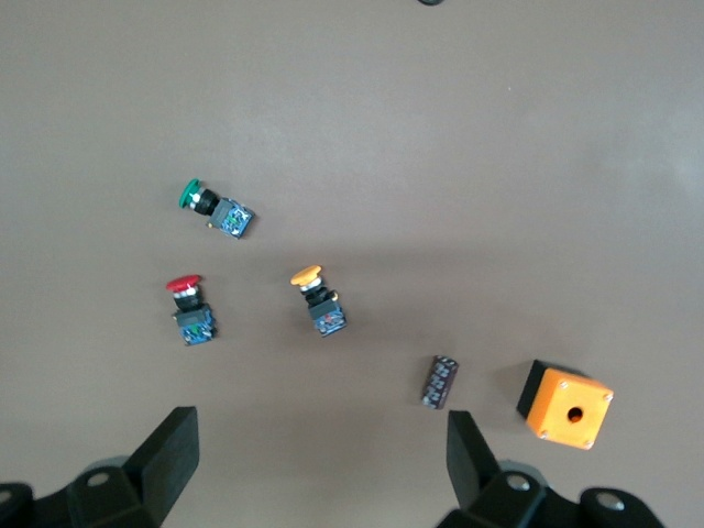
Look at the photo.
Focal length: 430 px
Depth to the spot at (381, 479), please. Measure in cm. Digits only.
56.9
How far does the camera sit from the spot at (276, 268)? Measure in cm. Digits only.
51.4
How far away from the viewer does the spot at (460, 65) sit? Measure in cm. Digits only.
48.6
